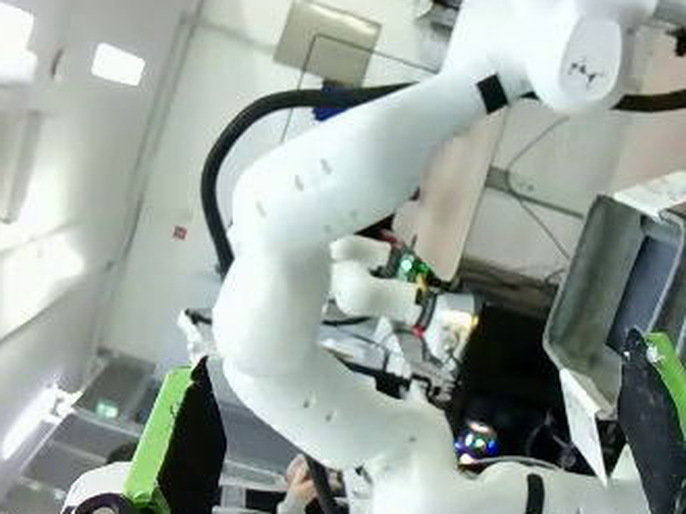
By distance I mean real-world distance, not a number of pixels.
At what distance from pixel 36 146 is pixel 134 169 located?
2.148m

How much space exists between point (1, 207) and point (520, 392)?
7.848 feet

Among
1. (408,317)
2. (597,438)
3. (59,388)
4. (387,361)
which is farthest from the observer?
(59,388)

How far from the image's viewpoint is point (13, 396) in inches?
164.12

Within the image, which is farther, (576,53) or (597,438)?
(597,438)

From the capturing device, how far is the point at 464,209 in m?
1.965

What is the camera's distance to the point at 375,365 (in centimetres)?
233.9

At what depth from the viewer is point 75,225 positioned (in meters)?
4.476

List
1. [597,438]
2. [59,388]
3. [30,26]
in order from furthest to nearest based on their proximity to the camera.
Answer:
[59,388], [30,26], [597,438]

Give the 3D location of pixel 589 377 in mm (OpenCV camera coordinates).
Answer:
(294, 149, 873)

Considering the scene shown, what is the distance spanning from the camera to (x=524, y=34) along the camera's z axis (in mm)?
554

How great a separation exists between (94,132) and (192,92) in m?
1.638

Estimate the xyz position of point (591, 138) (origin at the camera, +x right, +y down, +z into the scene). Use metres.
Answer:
(1.021, -0.479, 2.978)

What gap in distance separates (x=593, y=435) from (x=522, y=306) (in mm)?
1268

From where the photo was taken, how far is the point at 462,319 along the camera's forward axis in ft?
6.505

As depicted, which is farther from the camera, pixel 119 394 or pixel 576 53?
pixel 119 394

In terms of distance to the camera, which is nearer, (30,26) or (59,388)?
(30,26)

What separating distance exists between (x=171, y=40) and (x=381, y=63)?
166.6cm

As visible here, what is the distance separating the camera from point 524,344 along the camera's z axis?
2.045 meters

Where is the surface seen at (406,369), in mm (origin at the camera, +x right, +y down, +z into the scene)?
(188, 339, 2265)

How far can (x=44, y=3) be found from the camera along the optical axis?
294.4 cm

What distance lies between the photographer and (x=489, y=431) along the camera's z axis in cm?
249.5

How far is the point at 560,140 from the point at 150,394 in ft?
12.999
